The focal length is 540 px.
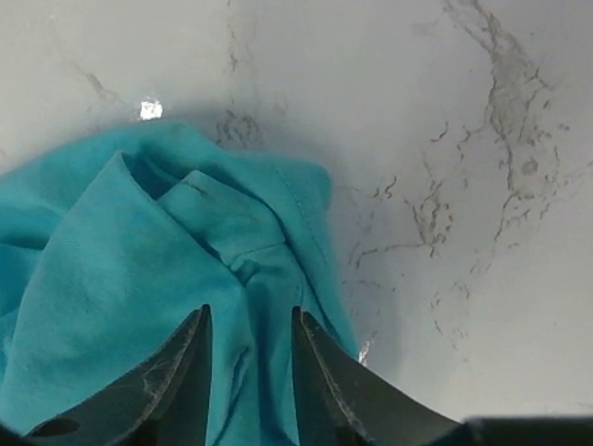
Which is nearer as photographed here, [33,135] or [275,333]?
[275,333]

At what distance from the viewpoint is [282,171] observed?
164 millimetres

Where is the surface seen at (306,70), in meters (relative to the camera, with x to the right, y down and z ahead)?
(0.003, -0.047, 0.168)

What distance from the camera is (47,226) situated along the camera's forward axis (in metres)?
0.19

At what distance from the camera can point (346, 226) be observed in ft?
0.59

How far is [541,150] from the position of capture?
0.538ft

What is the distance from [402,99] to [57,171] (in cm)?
11.6

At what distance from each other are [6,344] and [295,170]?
0.11m

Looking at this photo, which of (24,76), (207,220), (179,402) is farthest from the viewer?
(24,76)

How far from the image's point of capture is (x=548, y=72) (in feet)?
0.52

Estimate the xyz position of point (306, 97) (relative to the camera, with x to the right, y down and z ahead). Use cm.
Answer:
(0.3, -3.9, 17.1)

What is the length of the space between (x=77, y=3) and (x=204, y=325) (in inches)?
4.61

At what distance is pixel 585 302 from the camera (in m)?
0.17

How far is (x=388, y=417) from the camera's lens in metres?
0.08

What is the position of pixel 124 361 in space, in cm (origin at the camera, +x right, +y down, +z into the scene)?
(-5.3, 4.3, 16.0)

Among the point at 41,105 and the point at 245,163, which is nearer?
the point at 245,163

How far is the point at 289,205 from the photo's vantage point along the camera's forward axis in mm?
164

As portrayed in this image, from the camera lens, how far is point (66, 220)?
6.29 inches

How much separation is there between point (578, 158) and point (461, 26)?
0.05 metres

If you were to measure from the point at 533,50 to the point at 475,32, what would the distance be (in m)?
0.02

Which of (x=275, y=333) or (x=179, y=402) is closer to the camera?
(x=179, y=402)

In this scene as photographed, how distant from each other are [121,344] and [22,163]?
8.4 centimetres

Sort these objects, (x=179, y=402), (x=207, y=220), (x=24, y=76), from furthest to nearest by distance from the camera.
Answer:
(x=24, y=76), (x=207, y=220), (x=179, y=402)
